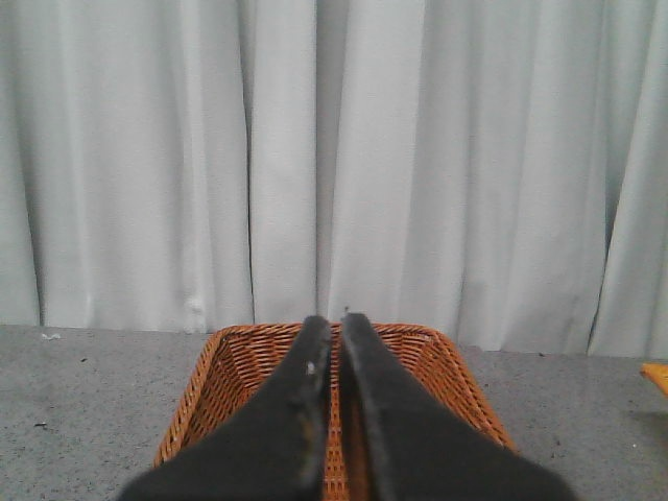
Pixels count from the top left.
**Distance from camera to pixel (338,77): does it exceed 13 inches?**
yes

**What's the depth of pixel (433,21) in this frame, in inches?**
22.9 inches from the camera.

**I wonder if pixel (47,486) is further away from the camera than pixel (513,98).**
no

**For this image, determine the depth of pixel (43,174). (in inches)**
That's 26.1 inches.

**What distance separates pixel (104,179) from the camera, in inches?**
About 24.9 inches from the camera.

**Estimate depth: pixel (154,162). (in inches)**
It's 24.6 inches away.

